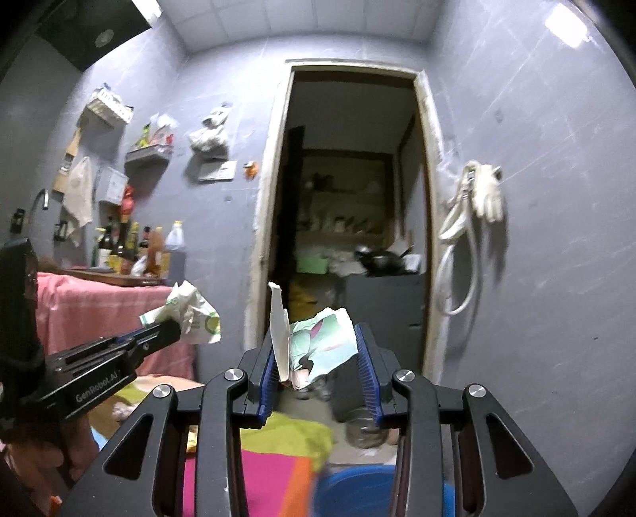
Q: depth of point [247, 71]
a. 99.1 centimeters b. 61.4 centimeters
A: a. 99.1 centimeters
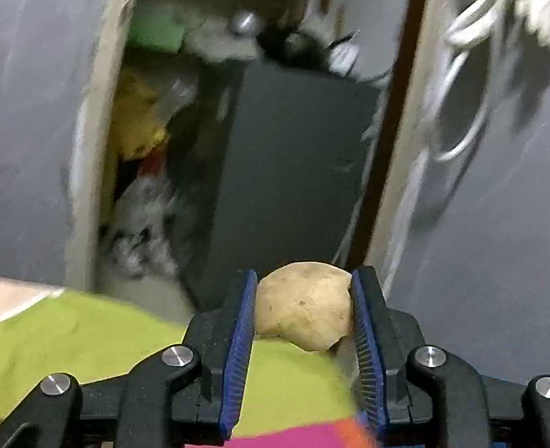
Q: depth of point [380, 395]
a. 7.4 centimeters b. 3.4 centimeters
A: a. 7.4 centimeters
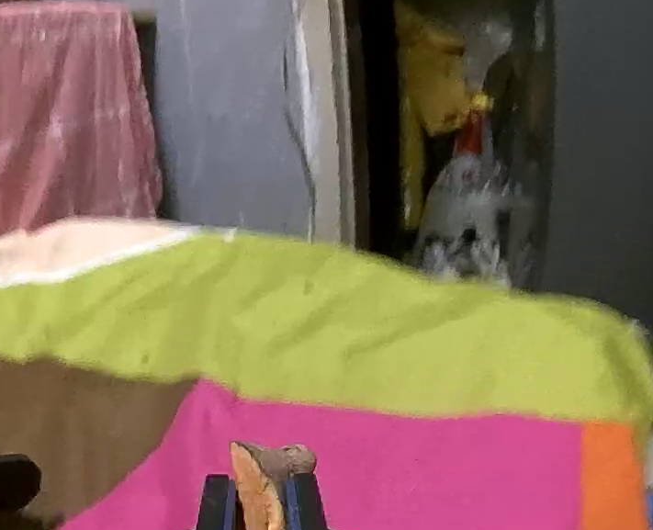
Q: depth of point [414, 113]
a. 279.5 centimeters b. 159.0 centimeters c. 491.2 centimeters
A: b. 159.0 centimeters
